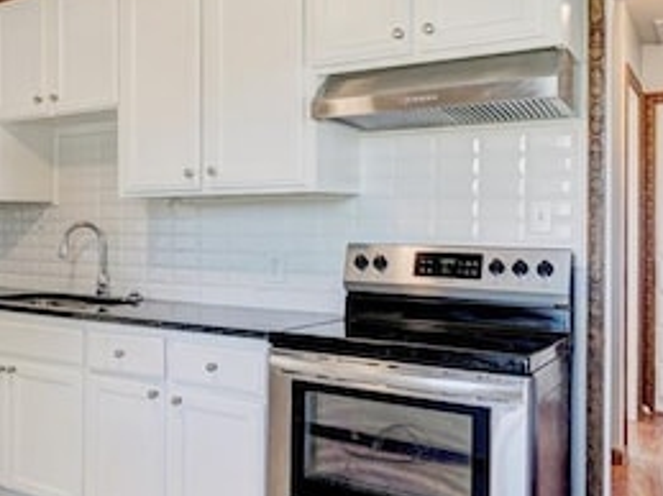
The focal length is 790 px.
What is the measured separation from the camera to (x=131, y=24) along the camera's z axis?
3162 millimetres

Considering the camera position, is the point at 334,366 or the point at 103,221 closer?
the point at 334,366

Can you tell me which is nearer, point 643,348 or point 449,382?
point 449,382

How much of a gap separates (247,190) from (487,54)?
0.94 metres

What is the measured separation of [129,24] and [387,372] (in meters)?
1.86

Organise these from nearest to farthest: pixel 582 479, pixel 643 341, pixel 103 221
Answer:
pixel 582 479 < pixel 103 221 < pixel 643 341

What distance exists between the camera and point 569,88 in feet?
8.47

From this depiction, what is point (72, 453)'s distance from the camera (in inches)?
117

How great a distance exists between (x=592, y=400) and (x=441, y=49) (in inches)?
47.7

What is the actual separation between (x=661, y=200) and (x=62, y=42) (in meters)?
4.21

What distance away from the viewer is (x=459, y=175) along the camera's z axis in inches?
115

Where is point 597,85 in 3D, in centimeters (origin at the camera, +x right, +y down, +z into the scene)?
(82, -52, 276)

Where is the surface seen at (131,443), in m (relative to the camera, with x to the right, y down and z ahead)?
(-0.74, 0.73, 2.83)

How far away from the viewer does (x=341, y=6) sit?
2713 millimetres

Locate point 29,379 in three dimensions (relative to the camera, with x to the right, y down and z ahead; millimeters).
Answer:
(-1248, 550, 3082)

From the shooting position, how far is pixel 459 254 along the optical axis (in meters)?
2.79

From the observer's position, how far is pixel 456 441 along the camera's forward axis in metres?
2.18

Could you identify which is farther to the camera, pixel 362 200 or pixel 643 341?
pixel 643 341

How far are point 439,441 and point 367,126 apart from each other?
125 centimetres

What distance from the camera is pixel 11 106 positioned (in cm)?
352

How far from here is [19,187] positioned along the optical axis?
147 inches

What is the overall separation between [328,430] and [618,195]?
108 inches

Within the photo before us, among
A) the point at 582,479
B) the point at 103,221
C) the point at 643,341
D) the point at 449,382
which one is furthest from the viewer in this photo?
the point at 643,341
